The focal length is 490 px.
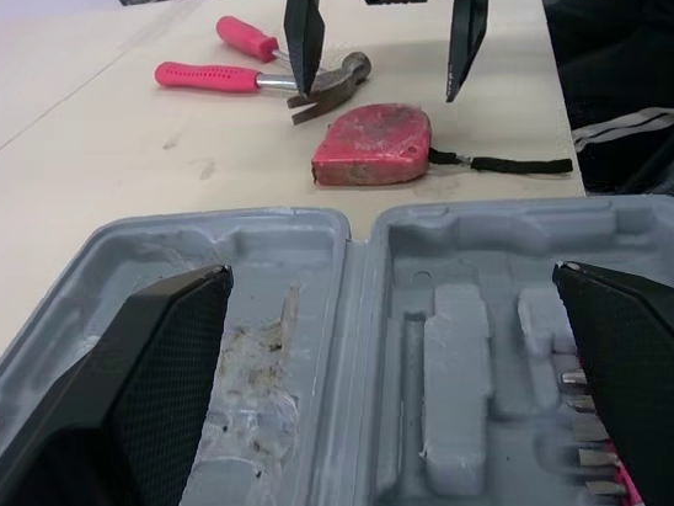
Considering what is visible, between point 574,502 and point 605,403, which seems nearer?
point 605,403

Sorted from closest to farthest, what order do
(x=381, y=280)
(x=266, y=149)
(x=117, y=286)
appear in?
(x=381, y=280), (x=117, y=286), (x=266, y=149)

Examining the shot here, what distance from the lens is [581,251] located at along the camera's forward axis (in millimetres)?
173

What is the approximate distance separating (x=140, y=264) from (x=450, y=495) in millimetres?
159

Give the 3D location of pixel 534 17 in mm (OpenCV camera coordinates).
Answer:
(149, -178, 352)

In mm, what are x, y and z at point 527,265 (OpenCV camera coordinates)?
(70, 5, 174)

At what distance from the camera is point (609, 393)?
0.261 feet

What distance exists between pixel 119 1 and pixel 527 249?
0.899 meters

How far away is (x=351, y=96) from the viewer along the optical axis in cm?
31.3

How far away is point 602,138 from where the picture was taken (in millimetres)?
778

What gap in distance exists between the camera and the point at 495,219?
179 mm

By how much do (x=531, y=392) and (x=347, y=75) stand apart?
23.6 cm

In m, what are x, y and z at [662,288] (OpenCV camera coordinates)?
(0.051, 0.006, 0.073)

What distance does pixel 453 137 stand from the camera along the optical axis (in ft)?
0.822

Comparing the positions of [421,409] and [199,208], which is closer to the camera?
[421,409]

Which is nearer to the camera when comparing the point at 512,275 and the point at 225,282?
the point at 225,282

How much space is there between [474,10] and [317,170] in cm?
10.5

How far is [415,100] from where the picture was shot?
287mm

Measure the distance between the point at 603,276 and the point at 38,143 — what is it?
379 mm

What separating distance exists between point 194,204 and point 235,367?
11.2cm

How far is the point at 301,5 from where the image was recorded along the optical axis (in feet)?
0.795

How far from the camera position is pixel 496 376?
14.6 centimetres

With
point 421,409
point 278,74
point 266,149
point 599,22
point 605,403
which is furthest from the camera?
point 599,22
